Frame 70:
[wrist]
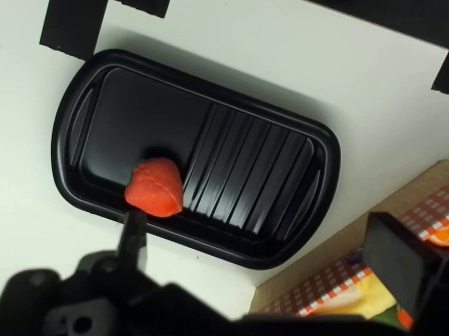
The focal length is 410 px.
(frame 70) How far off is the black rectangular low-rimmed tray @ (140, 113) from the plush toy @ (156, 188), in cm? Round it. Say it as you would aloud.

Eight centimetres.

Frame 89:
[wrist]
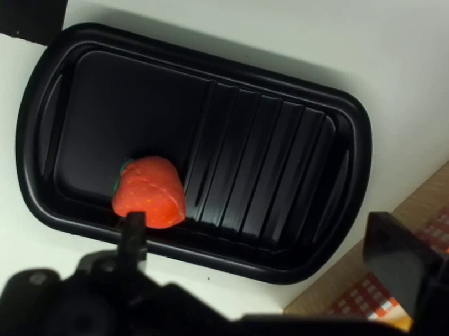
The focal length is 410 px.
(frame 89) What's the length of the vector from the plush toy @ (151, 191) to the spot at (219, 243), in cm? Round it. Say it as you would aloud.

Nine centimetres.

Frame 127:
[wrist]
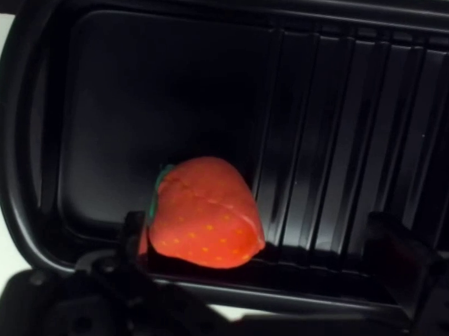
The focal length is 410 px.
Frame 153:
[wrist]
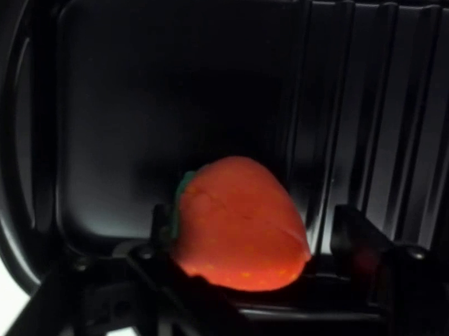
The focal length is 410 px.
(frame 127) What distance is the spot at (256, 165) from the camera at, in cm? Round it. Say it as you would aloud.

Twenty-two centimetres.

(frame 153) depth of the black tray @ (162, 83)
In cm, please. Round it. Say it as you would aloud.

Eighteen centimetres.

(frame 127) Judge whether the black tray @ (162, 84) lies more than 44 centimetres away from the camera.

No.

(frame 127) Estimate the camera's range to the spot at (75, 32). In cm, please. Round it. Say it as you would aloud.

Twenty centimetres.

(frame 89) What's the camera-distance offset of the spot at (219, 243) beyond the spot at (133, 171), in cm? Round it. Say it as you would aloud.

Five centimetres.

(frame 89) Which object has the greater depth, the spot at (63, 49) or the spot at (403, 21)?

The spot at (403, 21).

